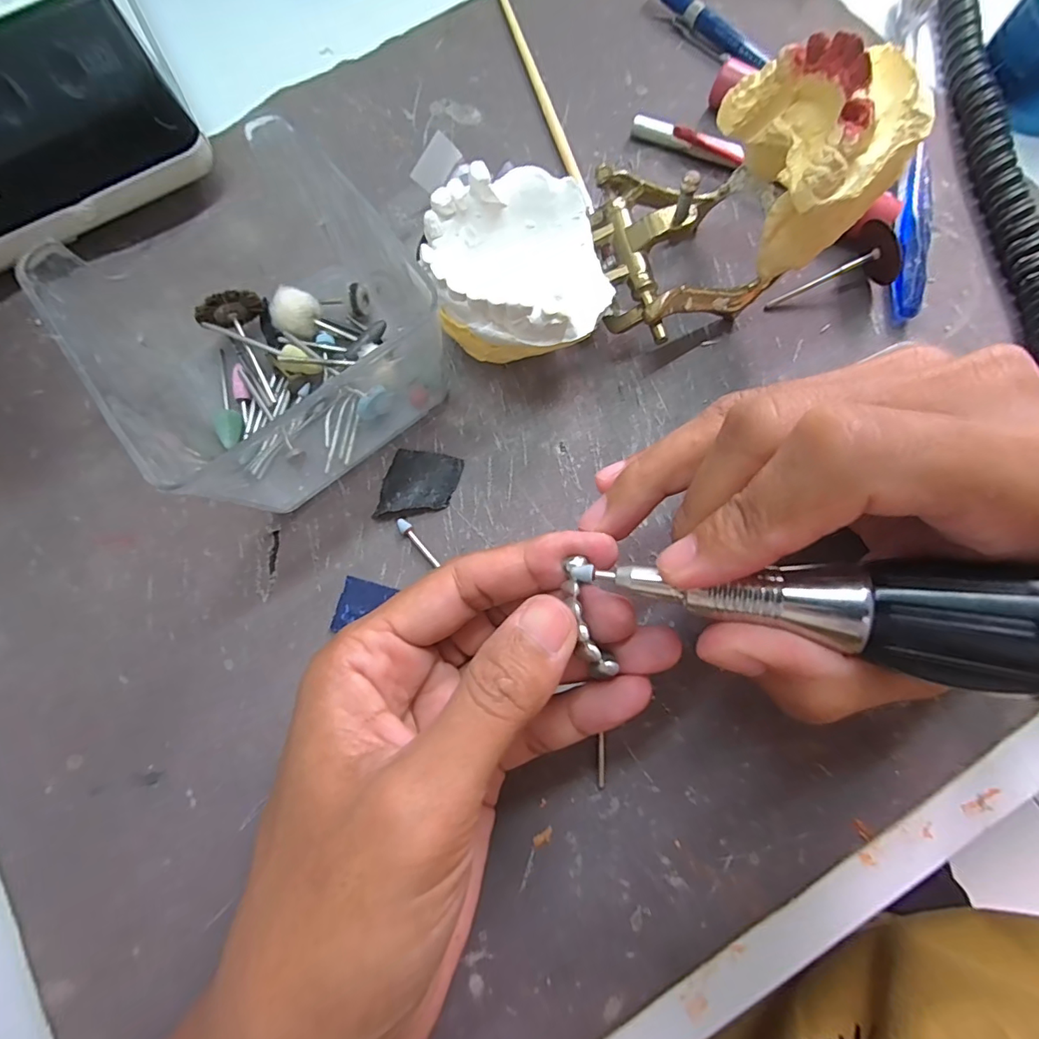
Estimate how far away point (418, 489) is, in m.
0.189
